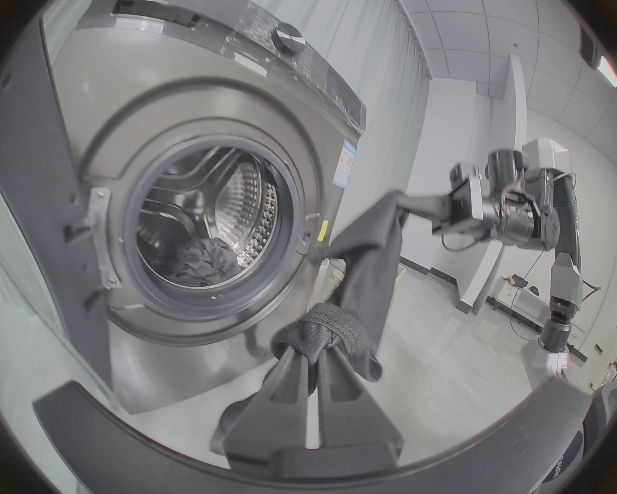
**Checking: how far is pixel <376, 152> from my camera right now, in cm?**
Pixel <376, 152> sits about 134 cm away.

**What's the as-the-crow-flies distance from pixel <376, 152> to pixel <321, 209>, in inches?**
approx 51 in

